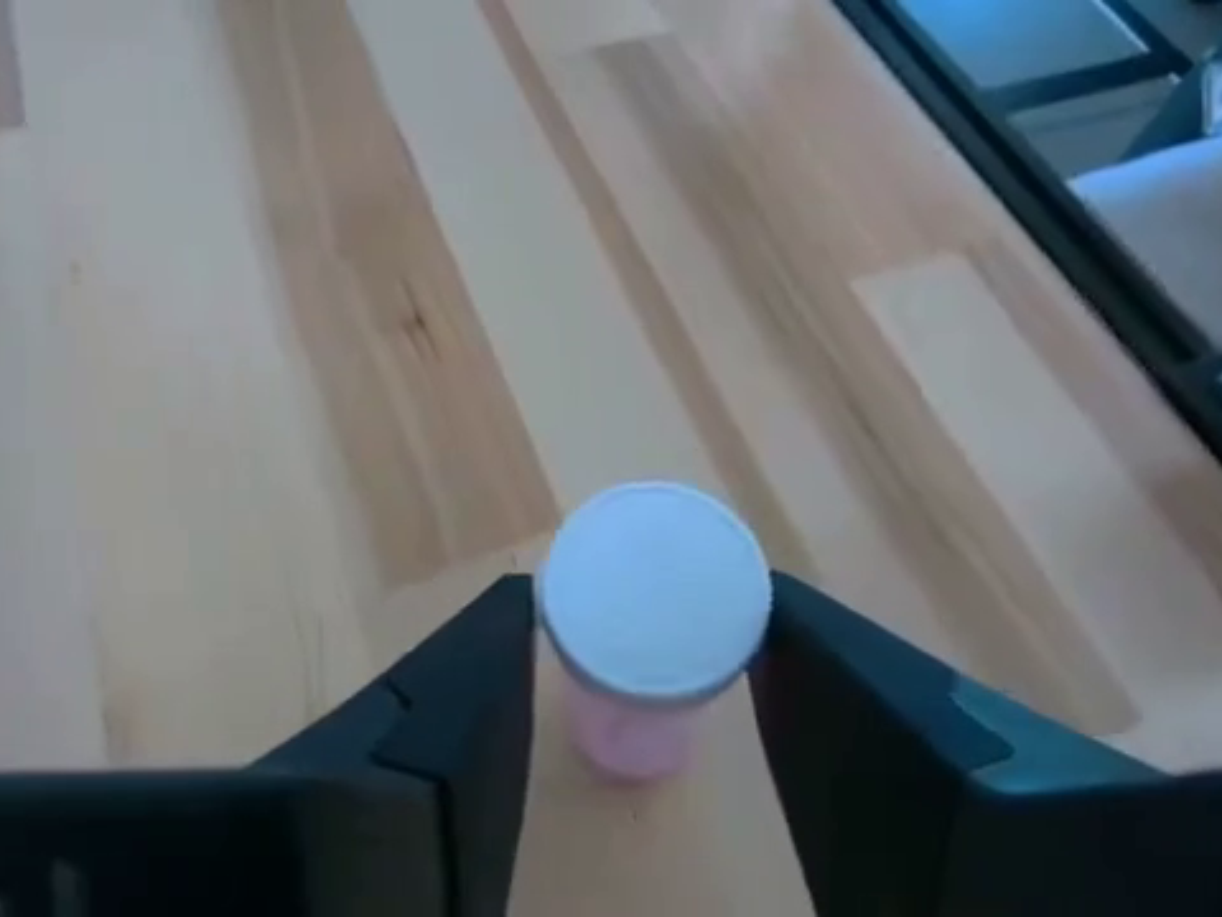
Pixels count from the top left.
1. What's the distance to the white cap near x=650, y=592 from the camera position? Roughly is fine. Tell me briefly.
From the viewpoint of this photo, the white cap near x=650, y=592 is 0.10 m away.
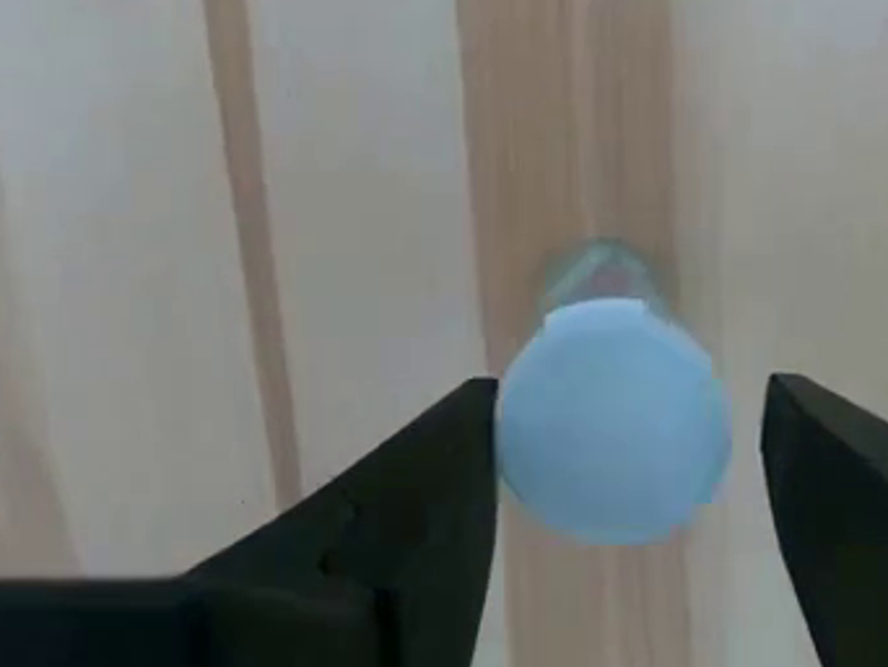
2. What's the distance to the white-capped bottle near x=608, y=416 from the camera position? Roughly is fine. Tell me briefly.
From the viewpoint of this photo, the white-capped bottle near x=608, y=416 is 0.09 m away.
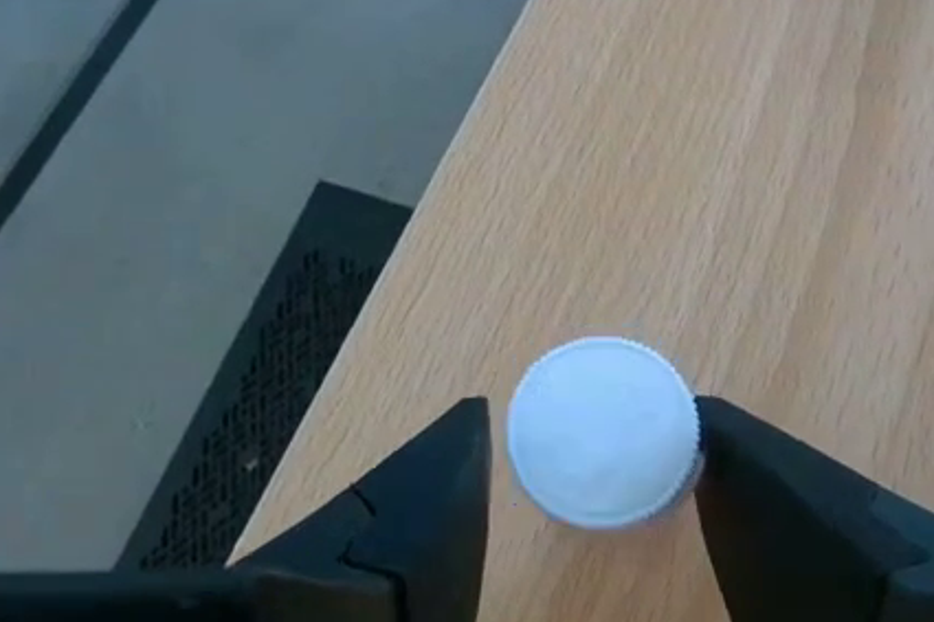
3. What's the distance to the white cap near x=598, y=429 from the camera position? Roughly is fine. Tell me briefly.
From the viewpoint of this photo, the white cap near x=598, y=429 is 0.09 m away.
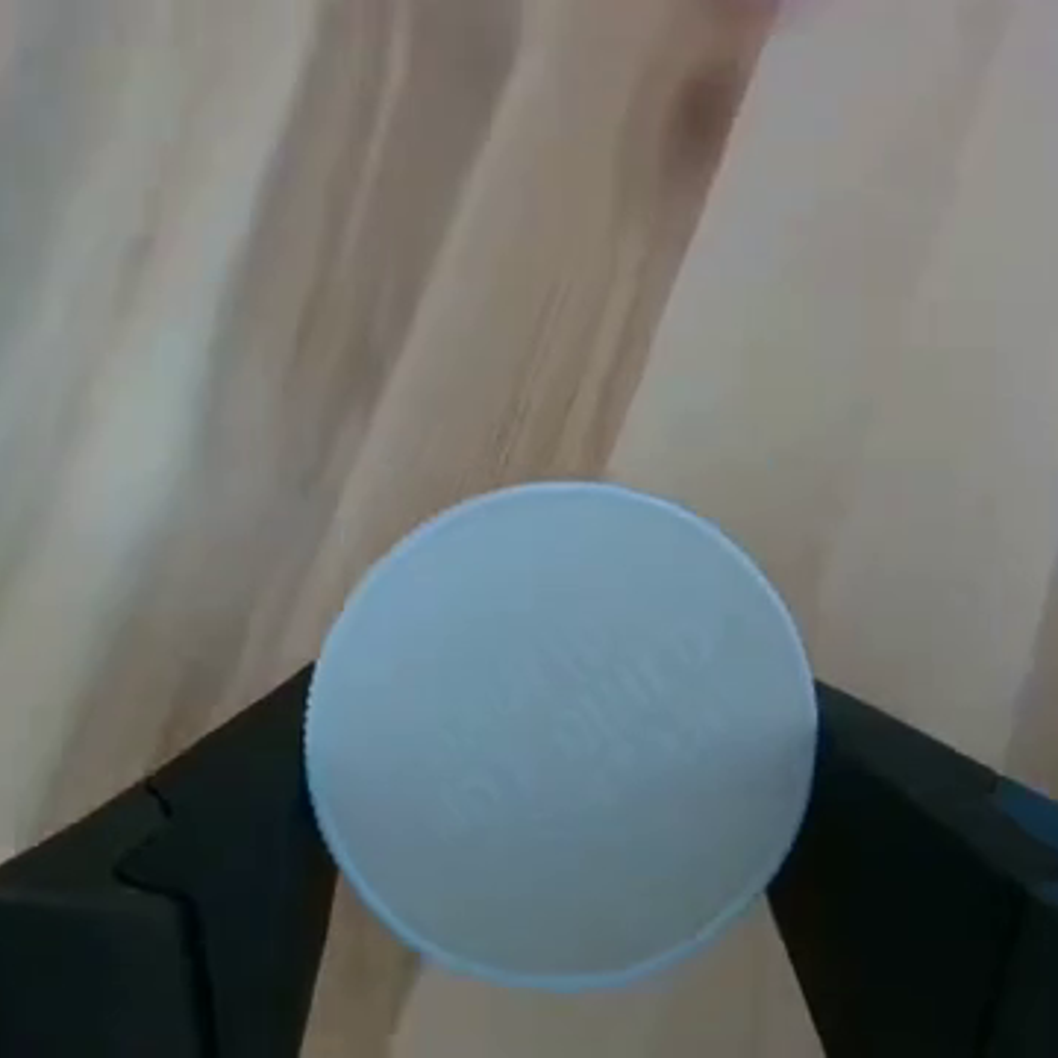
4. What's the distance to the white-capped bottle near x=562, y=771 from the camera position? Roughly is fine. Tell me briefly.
From the viewpoint of this photo, the white-capped bottle near x=562, y=771 is 0.08 m away.
